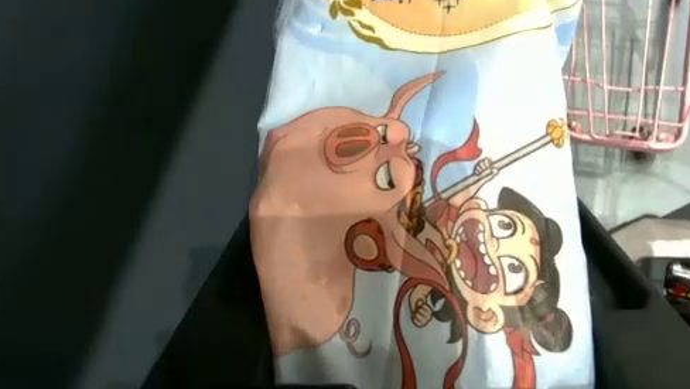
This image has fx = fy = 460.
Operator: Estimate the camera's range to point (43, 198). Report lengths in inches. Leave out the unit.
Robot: 8.8
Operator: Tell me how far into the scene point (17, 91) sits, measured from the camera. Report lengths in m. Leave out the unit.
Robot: 0.244
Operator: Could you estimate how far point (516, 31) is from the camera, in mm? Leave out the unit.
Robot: 77
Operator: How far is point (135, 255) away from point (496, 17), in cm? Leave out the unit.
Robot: 18.3
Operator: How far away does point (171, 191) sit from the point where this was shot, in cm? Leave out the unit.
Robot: 21.4
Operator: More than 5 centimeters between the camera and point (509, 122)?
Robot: yes
